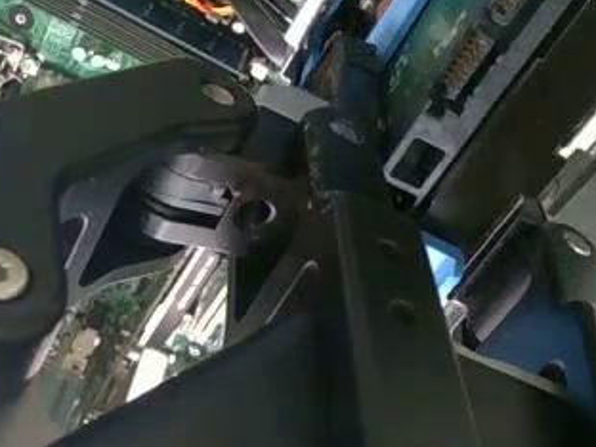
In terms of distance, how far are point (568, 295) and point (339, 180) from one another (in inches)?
1.45

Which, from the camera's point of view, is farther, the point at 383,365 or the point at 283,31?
the point at 283,31

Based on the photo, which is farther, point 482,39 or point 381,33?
point 381,33

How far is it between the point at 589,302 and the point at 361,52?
71mm

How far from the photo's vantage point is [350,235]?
0.089 metres

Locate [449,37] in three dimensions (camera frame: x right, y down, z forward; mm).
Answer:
(25, -31, 124)

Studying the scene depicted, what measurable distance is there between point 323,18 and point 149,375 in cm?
31.8

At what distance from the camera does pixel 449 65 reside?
0.121 m

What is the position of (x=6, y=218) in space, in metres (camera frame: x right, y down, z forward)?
(-0.028, -0.001, 0.075)

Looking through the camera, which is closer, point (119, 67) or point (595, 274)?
point (595, 274)

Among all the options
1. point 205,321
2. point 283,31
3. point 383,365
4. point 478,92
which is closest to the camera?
point 383,365

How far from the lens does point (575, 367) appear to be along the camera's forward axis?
0.093 m

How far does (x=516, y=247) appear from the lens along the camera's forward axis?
0.407 ft

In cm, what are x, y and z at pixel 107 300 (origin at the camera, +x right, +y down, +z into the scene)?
(-11.0, 4.4, 46.1)

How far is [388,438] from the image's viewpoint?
6.6 centimetres

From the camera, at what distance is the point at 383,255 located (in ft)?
0.289

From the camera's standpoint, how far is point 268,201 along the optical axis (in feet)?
0.357

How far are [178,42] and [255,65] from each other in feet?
0.114

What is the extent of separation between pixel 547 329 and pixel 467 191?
0.034 m

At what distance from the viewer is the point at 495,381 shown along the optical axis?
8.7cm

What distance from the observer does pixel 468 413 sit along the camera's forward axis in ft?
0.238

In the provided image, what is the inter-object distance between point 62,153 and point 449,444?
0.051m

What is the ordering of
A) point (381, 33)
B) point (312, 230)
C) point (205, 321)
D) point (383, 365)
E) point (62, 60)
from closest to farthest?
point (383, 365) → point (312, 230) → point (381, 33) → point (62, 60) → point (205, 321)
